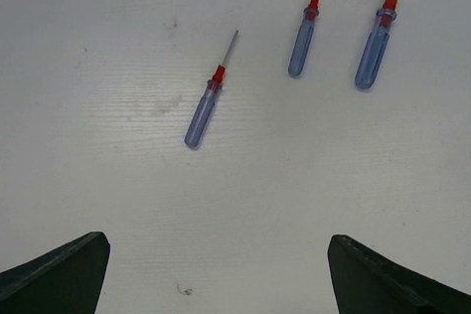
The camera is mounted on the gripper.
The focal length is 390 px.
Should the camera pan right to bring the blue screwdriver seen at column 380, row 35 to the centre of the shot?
Yes
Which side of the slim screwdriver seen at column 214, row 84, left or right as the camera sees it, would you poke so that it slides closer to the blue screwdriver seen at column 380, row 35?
Left
